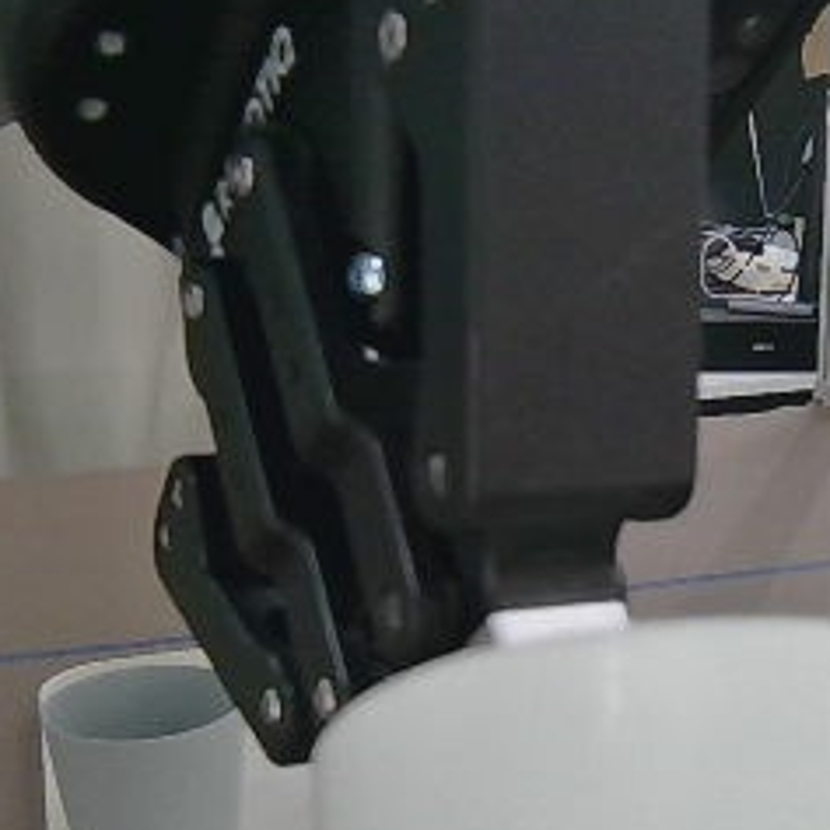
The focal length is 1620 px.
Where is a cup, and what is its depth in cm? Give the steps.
Location: (141, 733)
Edge pixels: (65, 808), (241, 773)
Size in pixels = sqrt((241 - 65)^2 + (808 - 773)^2) = 179 px
Real size: about 6.4 cm
Depth = focal length * real size / size in pixels = 1620 * 6.4 / 179 = 57.9 cm
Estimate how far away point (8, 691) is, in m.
0.85
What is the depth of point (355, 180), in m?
0.19
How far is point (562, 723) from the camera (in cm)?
11.0
